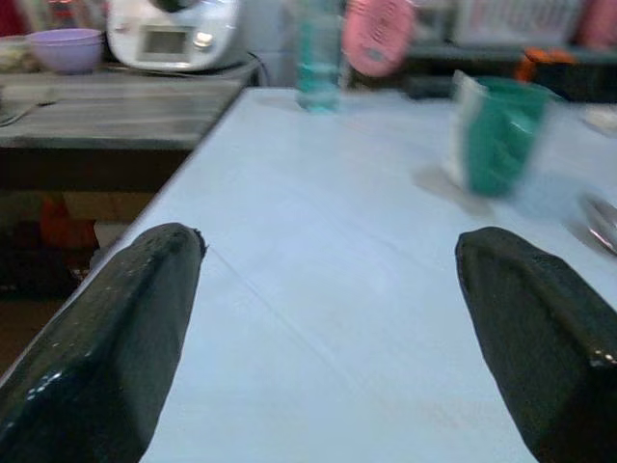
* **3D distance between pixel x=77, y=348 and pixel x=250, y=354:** 15.5 centimetres
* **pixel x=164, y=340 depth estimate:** 7.7 centimetres
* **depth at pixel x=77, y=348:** 5.6 centimetres
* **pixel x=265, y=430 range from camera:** 16.7 centimetres
